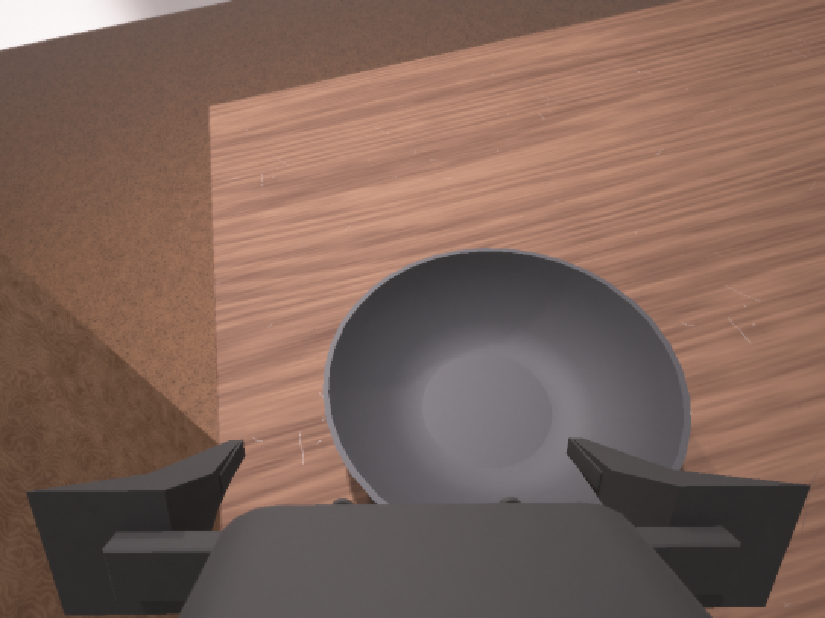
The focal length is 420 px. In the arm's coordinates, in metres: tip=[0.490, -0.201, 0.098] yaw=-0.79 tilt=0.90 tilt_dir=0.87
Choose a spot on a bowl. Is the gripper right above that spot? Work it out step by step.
Bowl: at (497, 380)
Where the gripper would land if lowered vertically: (413, 500)
Offset right in the image ≈ 0.054 m
Offset up in the image ≈ 0.076 m
Image right, in the arm's axes = (cos(yaw), sin(yaw)) = (cos(-0.79), sin(-0.79)) = (0.704, -0.710)
Image up, in the arm's axes = (-sin(yaw), cos(yaw)) = (0.710, 0.704)
Move = offset right · image right + offset up · image up = 0.054 · (0.704, -0.710) + 0.076 · (0.710, 0.704) = (0.092, 0.015) m
New position = tip + move = (0.490, -0.201) + (0.092, 0.015) = (0.582, -0.186) m
Distance to move = √(0.092² + 0.015²) = 0.093 m
Lined up (within 0.02 m)? 0.093 ≥ 0.02, so no
